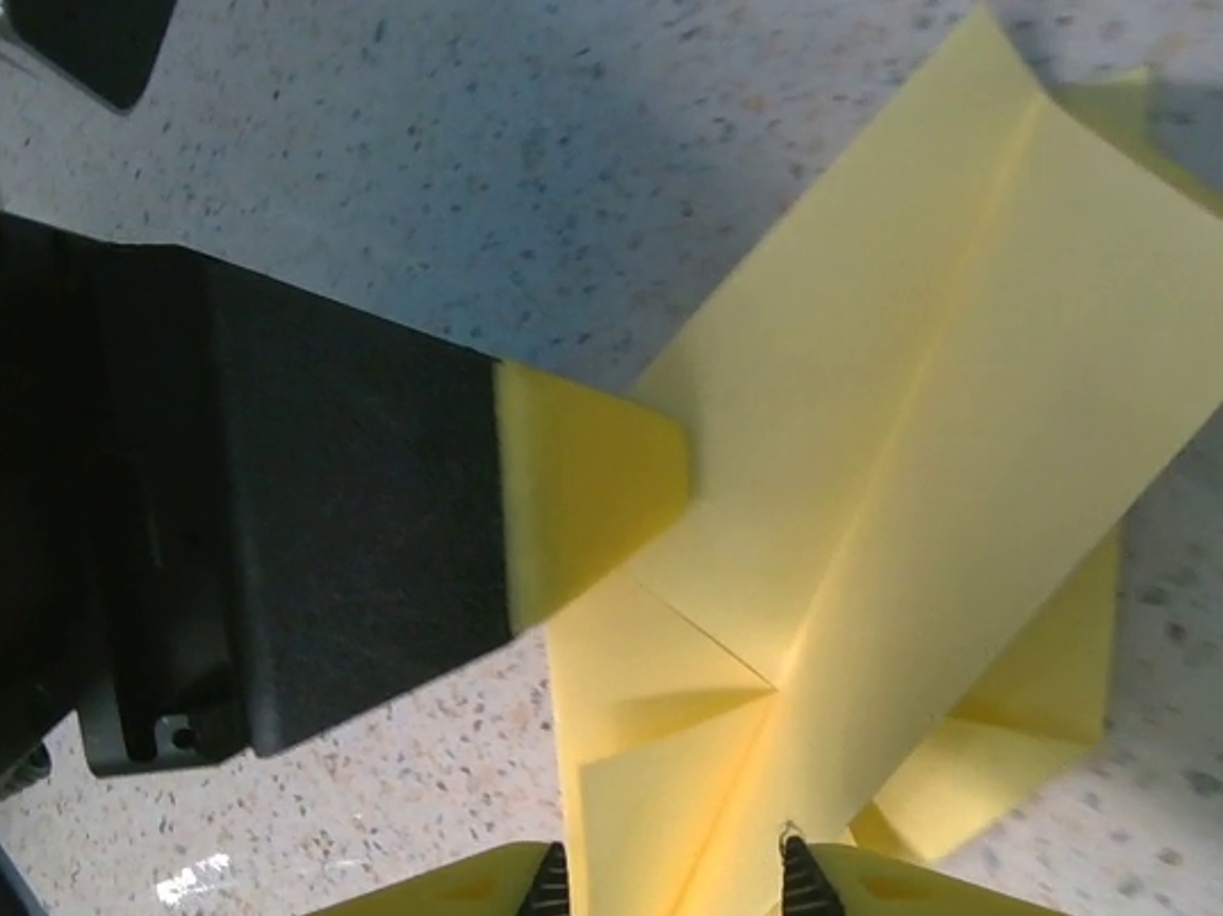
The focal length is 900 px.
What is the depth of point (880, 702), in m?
0.132
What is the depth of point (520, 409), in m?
0.108
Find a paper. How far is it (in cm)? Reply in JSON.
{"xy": [941, 377], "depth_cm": 12.9}
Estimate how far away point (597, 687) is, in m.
0.152
